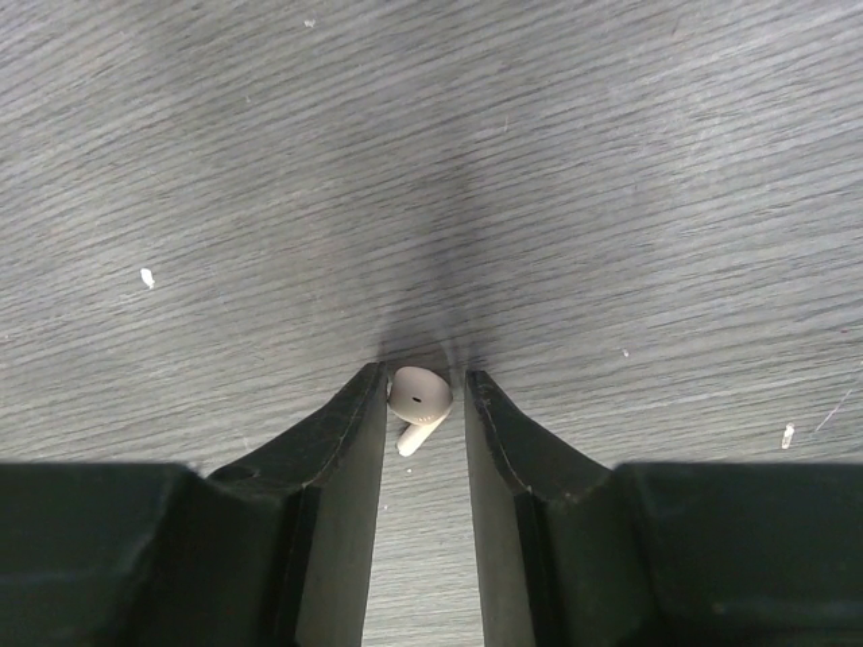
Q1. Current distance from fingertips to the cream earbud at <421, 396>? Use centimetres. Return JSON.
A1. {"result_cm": 0.3}

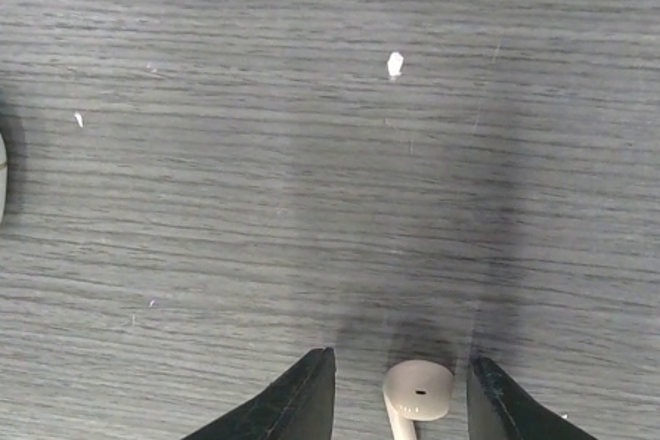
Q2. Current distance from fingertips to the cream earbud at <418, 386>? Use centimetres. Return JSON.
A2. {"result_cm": 0.6}

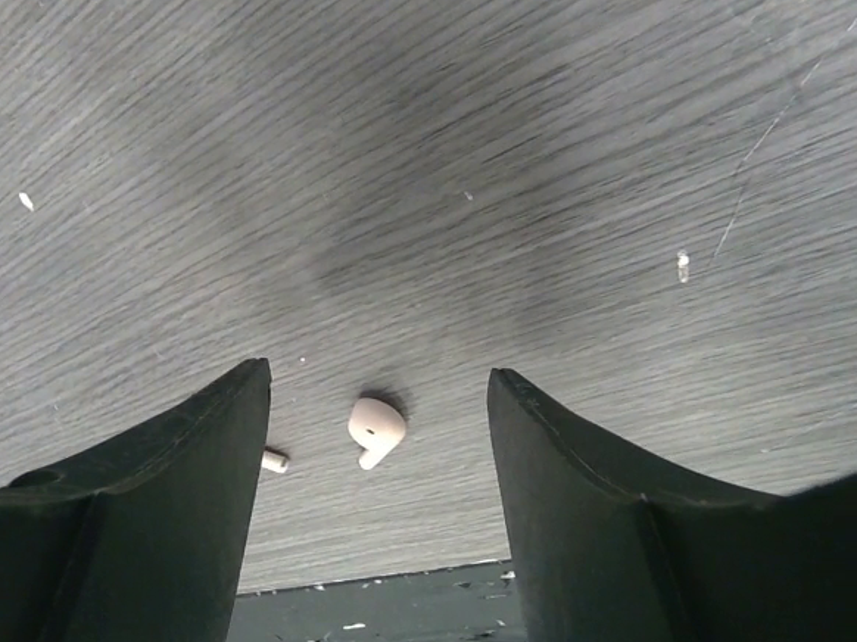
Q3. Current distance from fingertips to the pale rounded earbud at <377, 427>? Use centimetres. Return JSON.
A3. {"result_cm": 3.4}

